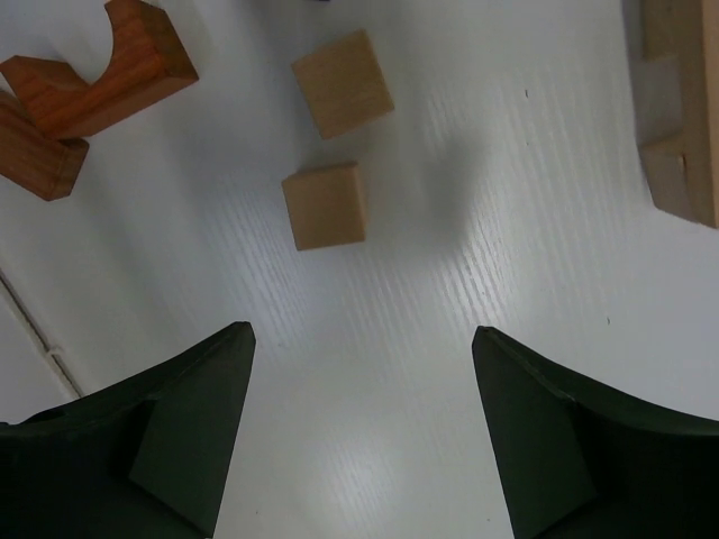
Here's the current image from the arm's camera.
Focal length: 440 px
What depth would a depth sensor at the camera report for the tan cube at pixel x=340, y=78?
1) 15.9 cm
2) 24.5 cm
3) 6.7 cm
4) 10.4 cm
1
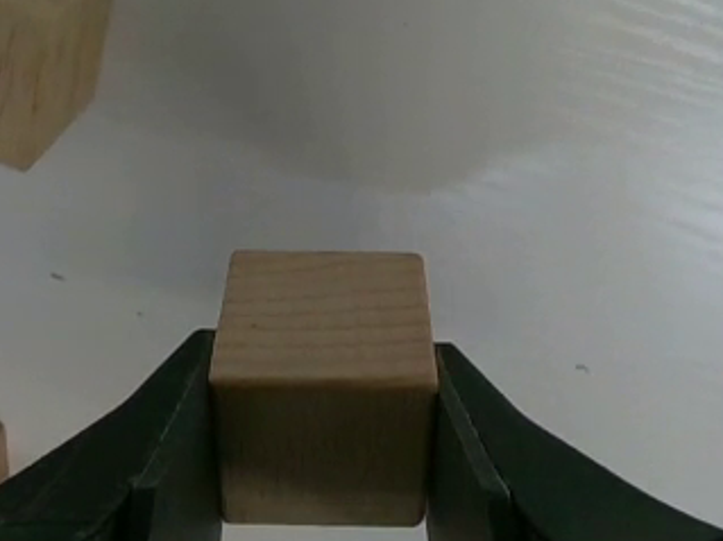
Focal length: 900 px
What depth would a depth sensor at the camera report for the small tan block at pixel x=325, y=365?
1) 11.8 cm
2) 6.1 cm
1
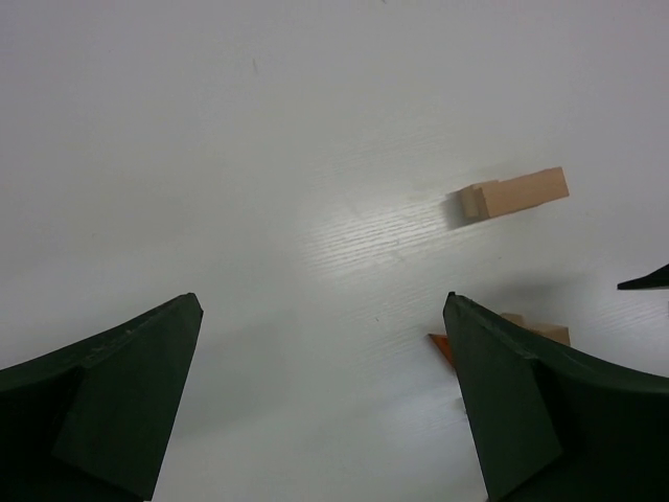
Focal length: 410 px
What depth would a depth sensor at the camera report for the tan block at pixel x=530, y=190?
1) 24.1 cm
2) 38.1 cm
2
